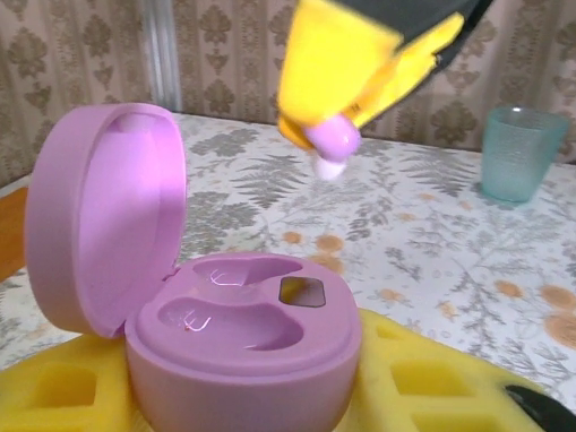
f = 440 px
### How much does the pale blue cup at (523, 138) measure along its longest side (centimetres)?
Around 11.2 cm.

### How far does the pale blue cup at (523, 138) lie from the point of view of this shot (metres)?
Around 0.464 m.

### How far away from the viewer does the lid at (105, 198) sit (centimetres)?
Around 8.2 cm.

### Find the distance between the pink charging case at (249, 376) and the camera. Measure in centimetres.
Around 5.7 cm.

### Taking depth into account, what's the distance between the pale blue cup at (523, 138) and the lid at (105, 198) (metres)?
Around 0.505 m.

